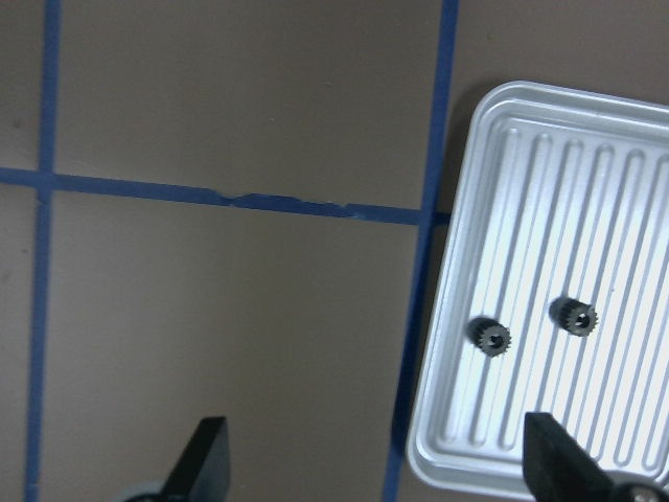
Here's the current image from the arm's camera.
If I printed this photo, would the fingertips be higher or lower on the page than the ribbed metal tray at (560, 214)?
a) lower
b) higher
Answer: a
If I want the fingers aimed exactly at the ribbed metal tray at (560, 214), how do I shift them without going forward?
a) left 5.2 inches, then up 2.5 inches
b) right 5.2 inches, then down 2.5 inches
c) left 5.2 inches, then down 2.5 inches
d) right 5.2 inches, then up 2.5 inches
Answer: d
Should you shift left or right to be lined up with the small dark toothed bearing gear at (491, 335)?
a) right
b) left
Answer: a
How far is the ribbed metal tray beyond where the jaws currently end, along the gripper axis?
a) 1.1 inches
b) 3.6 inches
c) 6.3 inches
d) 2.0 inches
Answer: c
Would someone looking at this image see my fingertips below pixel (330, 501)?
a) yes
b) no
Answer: b
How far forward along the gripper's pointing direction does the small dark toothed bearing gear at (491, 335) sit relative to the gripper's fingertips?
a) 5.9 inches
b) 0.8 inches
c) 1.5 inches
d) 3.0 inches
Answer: a
